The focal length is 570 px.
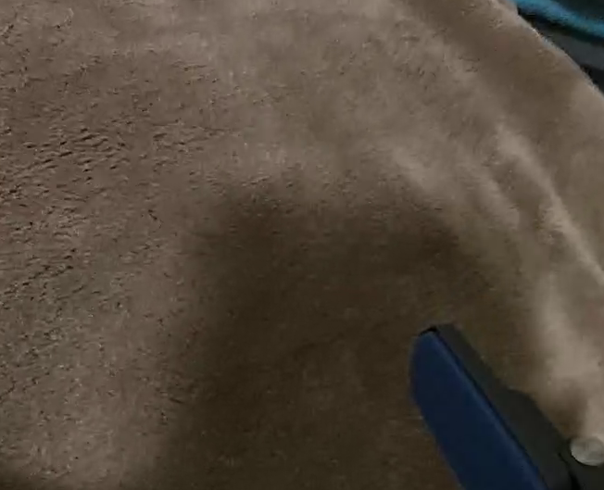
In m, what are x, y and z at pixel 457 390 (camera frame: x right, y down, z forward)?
(0.029, 0.027, 0.101)

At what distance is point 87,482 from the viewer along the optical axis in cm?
10.1

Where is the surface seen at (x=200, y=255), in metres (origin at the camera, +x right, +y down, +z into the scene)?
(-0.024, 0.002, 0.133)

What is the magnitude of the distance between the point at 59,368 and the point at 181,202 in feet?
0.166

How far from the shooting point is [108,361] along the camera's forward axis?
0.372 feet

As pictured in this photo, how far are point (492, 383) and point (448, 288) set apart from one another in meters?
0.062

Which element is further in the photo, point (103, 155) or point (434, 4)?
point (434, 4)

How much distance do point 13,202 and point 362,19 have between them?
143 mm

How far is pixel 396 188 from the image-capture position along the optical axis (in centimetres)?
16.6

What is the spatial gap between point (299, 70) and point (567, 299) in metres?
0.115

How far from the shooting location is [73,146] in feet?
0.435

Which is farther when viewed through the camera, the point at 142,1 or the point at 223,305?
the point at 142,1

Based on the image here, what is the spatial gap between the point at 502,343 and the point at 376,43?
11.3cm

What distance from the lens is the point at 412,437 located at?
0.434ft

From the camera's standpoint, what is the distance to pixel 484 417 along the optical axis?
0.091 meters

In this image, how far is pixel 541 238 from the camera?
0.181m

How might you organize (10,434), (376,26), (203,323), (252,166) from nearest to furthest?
(10,434) < (203,323) < (252,166) < (376,26)

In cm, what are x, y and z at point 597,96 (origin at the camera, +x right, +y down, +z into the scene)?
(12.6, -5.5, 21.0)

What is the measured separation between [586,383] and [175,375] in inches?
4.96

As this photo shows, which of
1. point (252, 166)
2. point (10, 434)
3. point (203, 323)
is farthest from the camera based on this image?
point (252, 166)

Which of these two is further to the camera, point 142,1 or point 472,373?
point 142,1

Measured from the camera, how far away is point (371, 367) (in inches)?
5.38

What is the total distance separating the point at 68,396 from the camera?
0.350 ft
